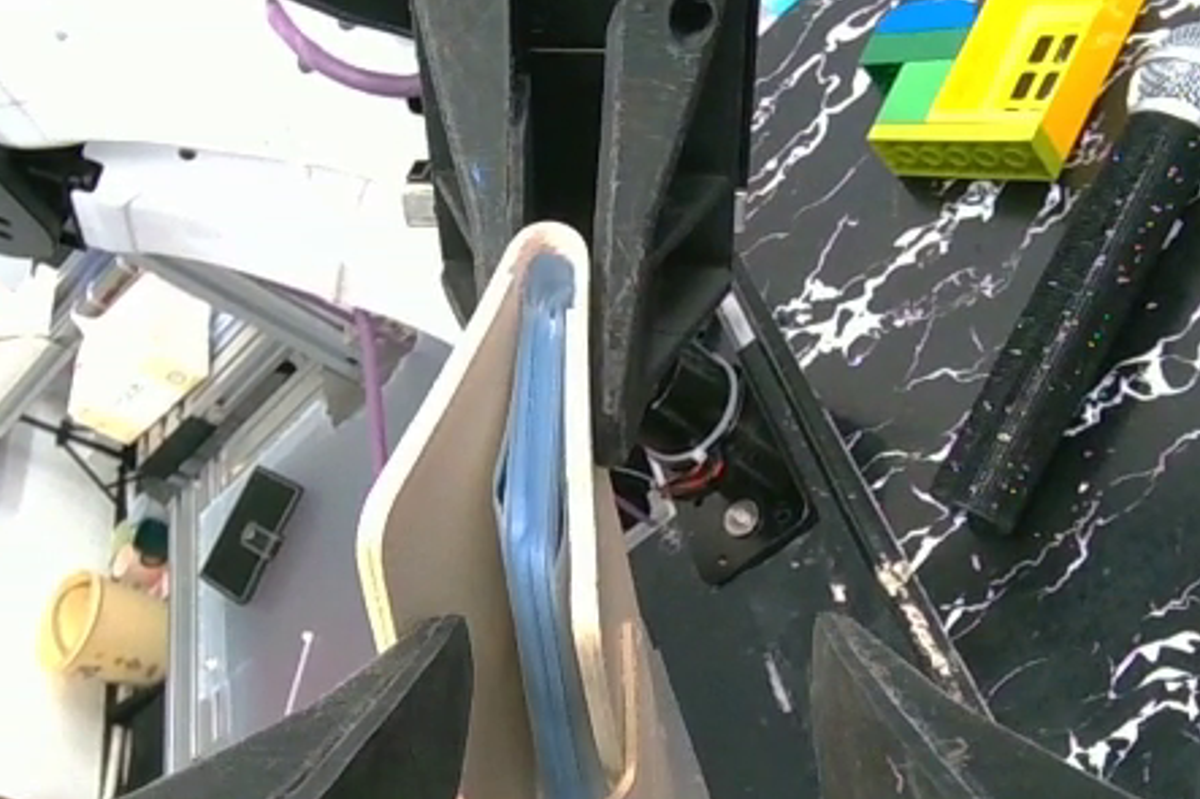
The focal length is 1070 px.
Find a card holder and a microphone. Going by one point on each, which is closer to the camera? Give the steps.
Card holder: at (426, 526), depth ≈ 14.9 cm
Microphone: at (1198, 79), depth ≈ 42.8 cm
Compare the depths: 14.9 < 42.8
Answer: card holder
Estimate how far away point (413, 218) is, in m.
0.44
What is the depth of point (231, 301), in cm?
79.0
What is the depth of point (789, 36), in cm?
67.8
